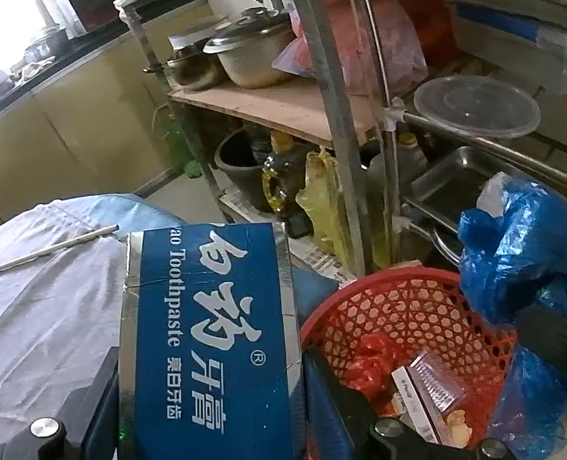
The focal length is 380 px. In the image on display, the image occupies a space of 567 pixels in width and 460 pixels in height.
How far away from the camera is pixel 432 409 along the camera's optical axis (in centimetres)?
32.8

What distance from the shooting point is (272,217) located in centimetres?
102.8

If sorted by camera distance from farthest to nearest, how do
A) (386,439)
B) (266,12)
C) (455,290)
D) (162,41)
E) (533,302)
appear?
(162,41) → (266,12) → (455,290) → (533,302) → (386,439)

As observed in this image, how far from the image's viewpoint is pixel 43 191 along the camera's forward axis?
135.4 cm

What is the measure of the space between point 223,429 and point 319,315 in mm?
279

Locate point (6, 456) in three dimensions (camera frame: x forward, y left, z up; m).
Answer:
(0.051, 0.055, -0.047)

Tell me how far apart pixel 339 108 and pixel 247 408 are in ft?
1.44

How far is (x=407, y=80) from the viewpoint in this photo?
54.1 cm

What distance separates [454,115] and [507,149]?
0.08 metres

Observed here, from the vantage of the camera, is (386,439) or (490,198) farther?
(490,198)

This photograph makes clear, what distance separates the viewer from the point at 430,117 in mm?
412

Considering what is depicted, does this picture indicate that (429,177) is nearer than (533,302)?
No

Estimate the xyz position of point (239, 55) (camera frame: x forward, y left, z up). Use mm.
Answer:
(697, 74, 352)

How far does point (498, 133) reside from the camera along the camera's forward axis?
362 mm

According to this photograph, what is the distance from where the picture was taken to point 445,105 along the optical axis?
42.7cm

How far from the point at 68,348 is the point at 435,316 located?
0.40 m

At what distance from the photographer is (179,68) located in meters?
0.83

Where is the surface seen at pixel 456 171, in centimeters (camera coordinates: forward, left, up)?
(60.8, -30.7, 10.5)

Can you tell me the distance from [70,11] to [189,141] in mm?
1024

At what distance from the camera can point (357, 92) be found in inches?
22.15

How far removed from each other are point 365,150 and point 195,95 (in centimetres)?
46.8

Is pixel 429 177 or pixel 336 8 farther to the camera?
pixel 429 177

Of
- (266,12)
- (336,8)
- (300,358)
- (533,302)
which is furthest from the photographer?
(266,12)
